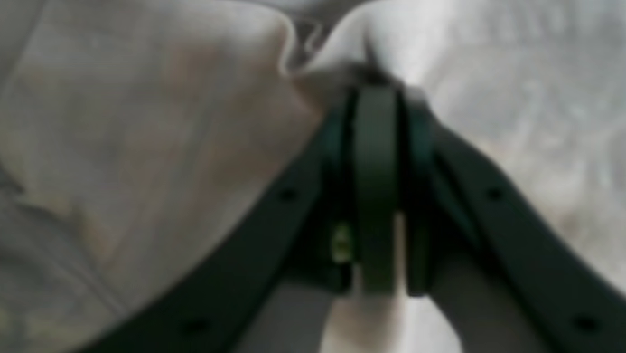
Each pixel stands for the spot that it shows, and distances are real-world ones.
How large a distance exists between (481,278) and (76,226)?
0.394 feet

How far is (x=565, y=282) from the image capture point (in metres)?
0.061

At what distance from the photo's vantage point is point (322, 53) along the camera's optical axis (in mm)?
126

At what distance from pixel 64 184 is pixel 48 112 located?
0.020m

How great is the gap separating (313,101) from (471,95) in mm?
43

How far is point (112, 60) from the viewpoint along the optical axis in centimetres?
13.9

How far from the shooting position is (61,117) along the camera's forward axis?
0.144 metres

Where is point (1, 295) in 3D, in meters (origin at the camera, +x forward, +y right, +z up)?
(0.160, -0.088, -0.034)

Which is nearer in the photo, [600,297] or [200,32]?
[600,297]

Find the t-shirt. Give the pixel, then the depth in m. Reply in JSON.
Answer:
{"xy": [173, 119], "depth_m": 0.140}

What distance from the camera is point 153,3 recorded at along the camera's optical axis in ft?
0.438

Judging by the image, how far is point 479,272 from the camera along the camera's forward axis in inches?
2.88

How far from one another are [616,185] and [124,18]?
0.472 feet

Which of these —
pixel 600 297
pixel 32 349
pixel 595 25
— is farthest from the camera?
pixel 32 349

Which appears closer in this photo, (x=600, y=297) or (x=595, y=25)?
(x=600, y=297)

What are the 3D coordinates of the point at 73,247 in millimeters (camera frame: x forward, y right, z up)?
(155, -67, -20)

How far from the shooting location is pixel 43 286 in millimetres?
158

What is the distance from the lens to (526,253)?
6.7 cm
